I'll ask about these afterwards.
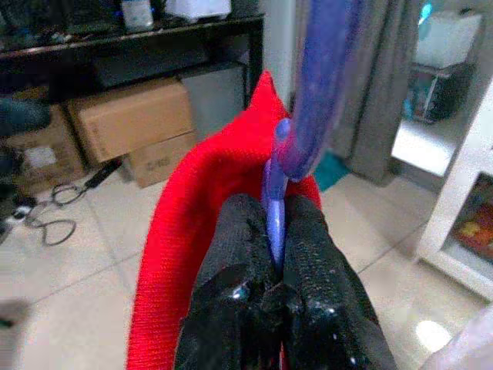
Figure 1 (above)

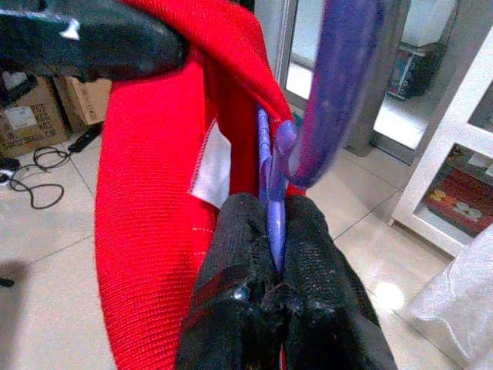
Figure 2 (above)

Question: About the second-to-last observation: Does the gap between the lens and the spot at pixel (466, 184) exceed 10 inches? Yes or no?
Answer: yes

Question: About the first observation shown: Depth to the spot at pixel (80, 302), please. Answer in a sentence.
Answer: The camera is 37.1 inches from the spot at pixel (80, 302).

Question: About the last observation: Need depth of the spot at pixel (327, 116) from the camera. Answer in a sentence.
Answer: The depth is 2.1 inches.

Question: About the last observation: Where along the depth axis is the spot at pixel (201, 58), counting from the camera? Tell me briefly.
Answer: Close to 5.3 inches.

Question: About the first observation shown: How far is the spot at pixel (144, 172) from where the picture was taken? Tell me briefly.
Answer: Roughly 51.6 inches.

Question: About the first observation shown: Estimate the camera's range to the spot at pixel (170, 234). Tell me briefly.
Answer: Looks like 3.6 inches.

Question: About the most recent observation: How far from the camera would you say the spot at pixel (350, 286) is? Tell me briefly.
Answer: Approximately 2.5 inches.

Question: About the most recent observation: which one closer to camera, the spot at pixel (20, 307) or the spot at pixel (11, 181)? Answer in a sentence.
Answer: I'd say the spot at pixel (20, 307).

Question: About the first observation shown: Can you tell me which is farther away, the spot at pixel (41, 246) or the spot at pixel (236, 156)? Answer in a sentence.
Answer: The spot at pixel (41, 246) is the farther one.

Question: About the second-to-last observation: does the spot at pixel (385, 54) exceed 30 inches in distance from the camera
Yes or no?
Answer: yes

